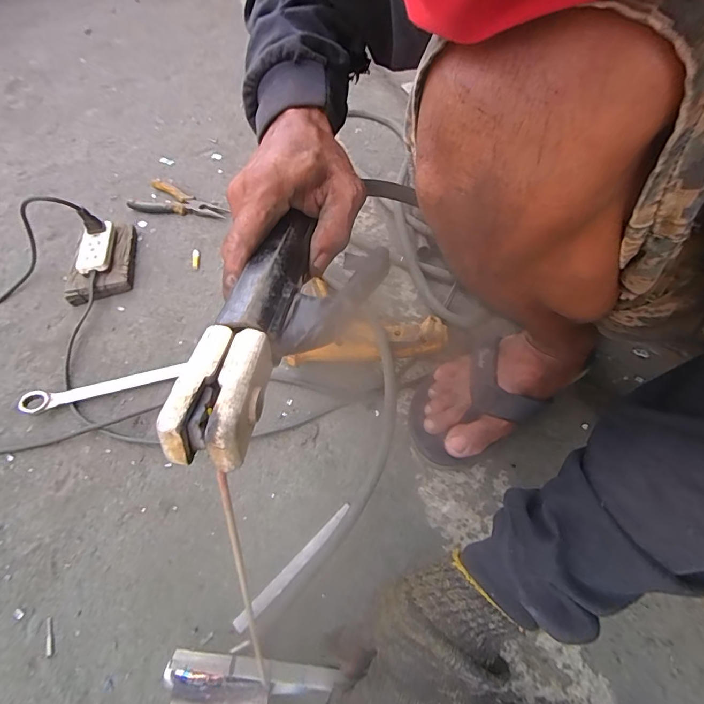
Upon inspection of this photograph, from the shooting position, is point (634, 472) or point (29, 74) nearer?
point (634, 472)

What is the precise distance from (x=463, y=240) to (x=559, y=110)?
5.7 centimetres

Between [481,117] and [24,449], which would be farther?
[24,449]

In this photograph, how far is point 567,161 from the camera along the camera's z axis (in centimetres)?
13.8

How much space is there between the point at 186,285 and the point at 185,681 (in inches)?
19.27

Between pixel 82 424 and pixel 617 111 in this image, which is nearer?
pixel 617 111

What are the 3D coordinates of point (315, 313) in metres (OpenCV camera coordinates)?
(-0.019, -0.020, 0.221)

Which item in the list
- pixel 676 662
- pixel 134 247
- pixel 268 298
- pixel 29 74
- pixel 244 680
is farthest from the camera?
pixel 29 74

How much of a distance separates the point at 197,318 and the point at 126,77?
974 mm

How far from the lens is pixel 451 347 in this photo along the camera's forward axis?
0.531m

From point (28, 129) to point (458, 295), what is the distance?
3.607 ft

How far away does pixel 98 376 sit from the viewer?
0.549 m

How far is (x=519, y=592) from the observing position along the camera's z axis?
24.9 cm

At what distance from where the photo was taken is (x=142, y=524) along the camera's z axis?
1.437 feet

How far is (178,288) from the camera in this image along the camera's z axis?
63.5 centimetres

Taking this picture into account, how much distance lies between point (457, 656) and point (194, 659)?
0.630 feet

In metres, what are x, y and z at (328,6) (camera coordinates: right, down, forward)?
(-0.018, -0.254, 0.312)

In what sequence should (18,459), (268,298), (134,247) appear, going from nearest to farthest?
(268,298) < (18,459) < (134,247)

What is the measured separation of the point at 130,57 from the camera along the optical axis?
124.1cm

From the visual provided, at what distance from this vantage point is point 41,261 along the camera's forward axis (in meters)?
0.695

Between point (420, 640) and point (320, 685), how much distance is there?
104mm

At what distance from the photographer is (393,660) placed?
0.264 m

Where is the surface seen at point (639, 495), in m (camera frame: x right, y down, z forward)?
(0.156, 0.078, 0.230)
